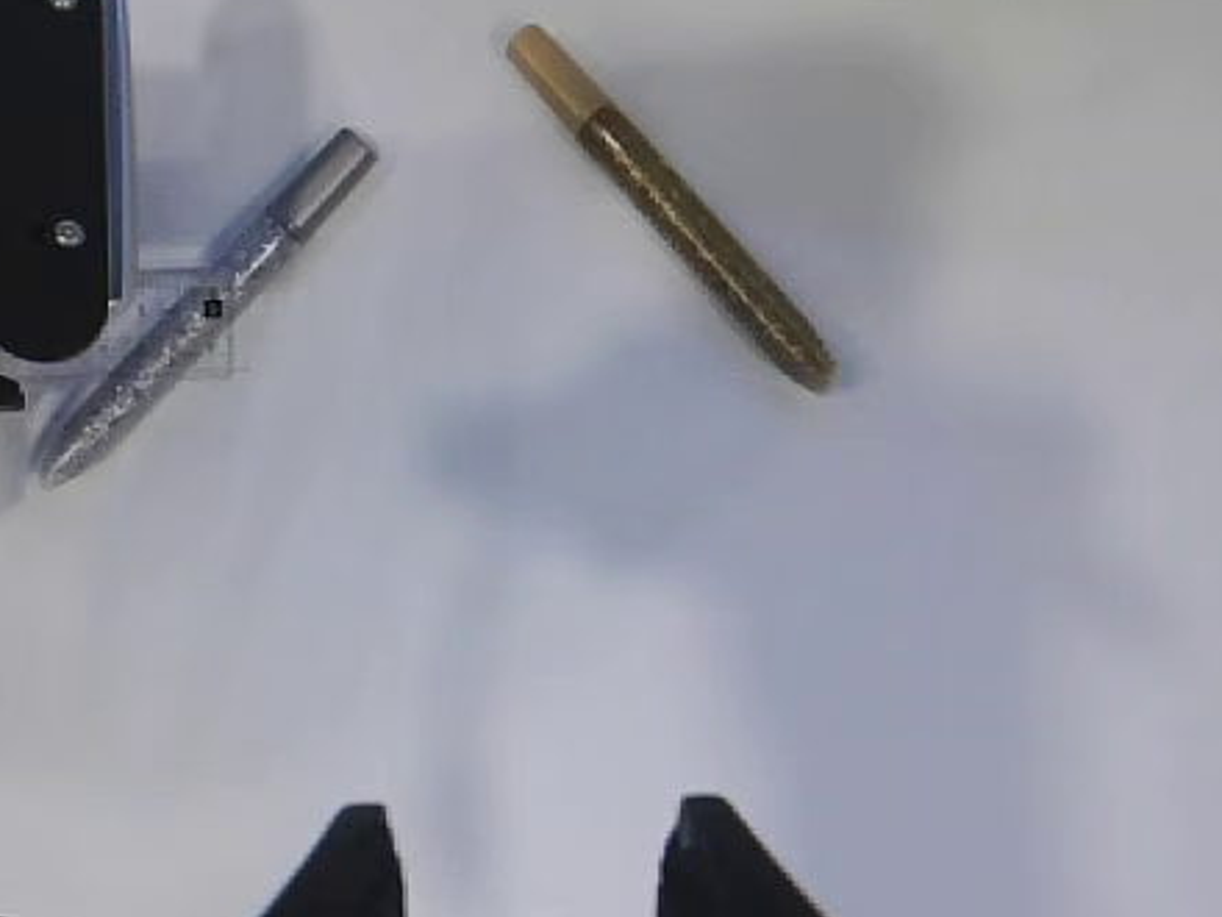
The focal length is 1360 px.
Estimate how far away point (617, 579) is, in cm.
37.2
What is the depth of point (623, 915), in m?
0.364
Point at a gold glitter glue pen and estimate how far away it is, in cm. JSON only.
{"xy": [742, 287], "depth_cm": 36.5}
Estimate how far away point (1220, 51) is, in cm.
37.3
